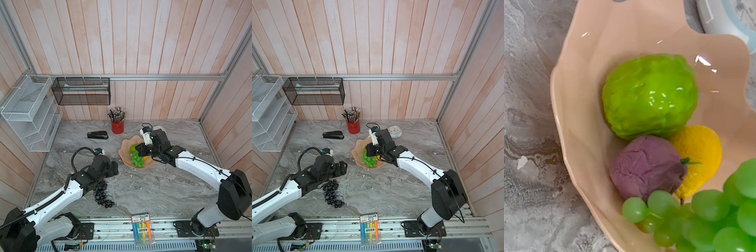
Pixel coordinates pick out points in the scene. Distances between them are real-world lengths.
### The spot at pixel x=651, y=64 from the spot at pixel x=725, y=50, distance? A rough figure will do.
It's about 120 millimeters.

### From where this photo was taken, how far away is the spot at pixel x=572, y=110? A rough figure will do.
The depth is 260 millimeters.

### Tell me if the spot at pixel x=651, y=64 is farther away than the spot at pixel x=725, y=50.
No

### From the camera, how far is the spot at pixel x=677, y=181? A rough figure will do.
268 millimeters from the camera.

### The spot at pixel x=754, y=80 and the spot at pixel x=591, y=202: which one is nearer to the camera?
The spot at pixel x=591, y=202 sits closer.

### If I'm looking through this camera, how far away is the spot at pixel x=722, y=8? A rough figure will do.
Close to 464 millimeters.

### Based on this photo, what's the distance between the spot at pixel x=722, y=8 and the spot at pixel x=572, y=110? A rough figure will do.
Close to 275 millimeters.

